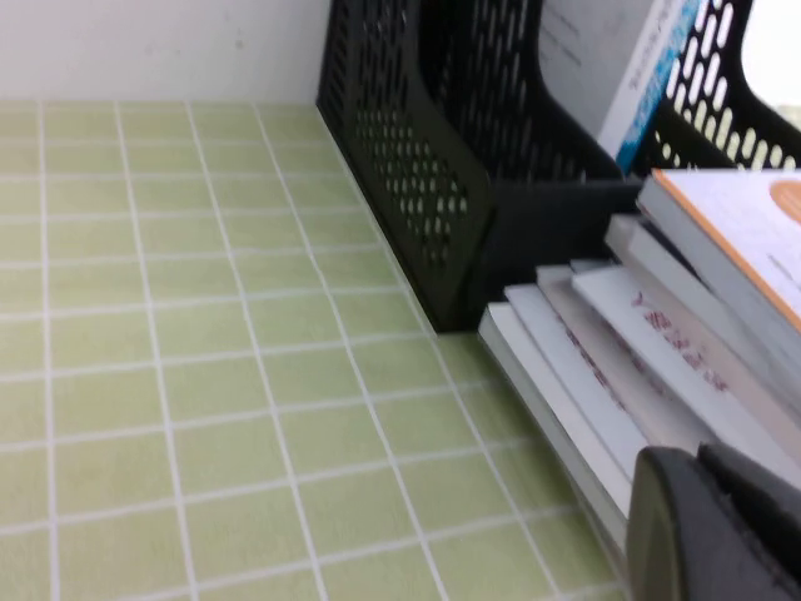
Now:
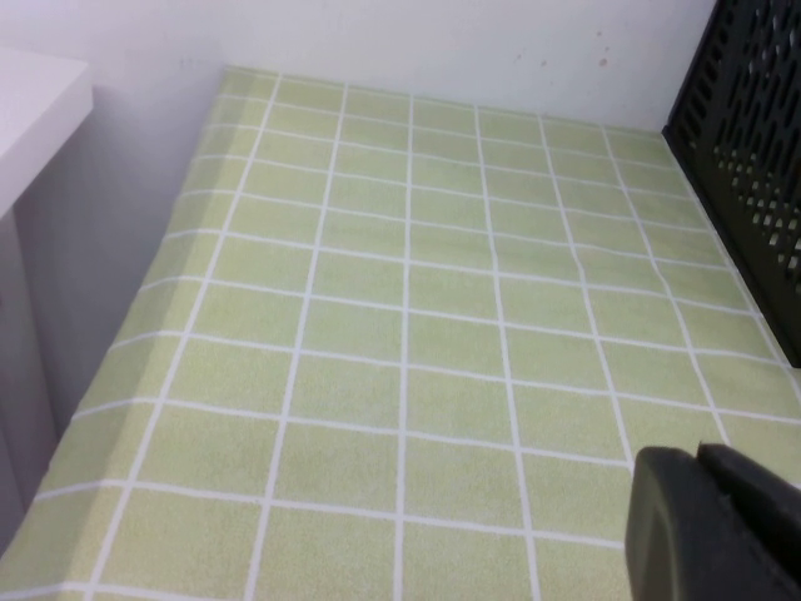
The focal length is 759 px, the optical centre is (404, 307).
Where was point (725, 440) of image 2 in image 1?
[378, 427]
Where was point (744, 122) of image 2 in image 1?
[372, 100]
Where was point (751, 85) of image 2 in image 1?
[372, 64]
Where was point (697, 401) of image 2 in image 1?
[353, 393]
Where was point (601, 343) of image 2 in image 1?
[262, 357]
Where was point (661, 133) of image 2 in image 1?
[314, 104]
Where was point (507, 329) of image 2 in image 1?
[164, 367]
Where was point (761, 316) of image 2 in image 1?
[410, 288]
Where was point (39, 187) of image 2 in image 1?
out of view
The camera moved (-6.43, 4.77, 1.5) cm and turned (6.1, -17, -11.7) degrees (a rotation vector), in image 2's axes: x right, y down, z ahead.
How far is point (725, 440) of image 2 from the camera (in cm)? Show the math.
In image 1: (378, 427)
Lens distortion: small
With the camera's turn undone = (378, 427) rotated by (-6.1, 17, 11.7) degrees = (574, 532)
Disparity in x = 574 - 725 = -151 px
Pixels from centre = 574 - 404 = 170 px
Depth = (focal length * move right - pixels from centre * move ahead) / disparity = (759 * (-6.43) - 170 * 1.5) / (-151) = (-4880.37 - 255) / (-151) = -5135.37 / (-151) = 34.0 cm
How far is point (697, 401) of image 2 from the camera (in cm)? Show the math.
In image 1: (353, 393)
Lens distortion: small
With the camera's turn undone = (353, 393) rotated by (-6.1, 17, 11.7) degrees = (555, 490)
Disparity in x = 555 - 697 = -142 px
Pixels from centre = 555 - 404 = 151 px
Depth = (focal length * move right - pixels from centre * move ahead) / disparity = (759 * (-6.43) - 151 * 1.5) / (-142) = (-4880.37 - 226.5) / (-142) = -5106.87 / (-142) = 36.0 cm
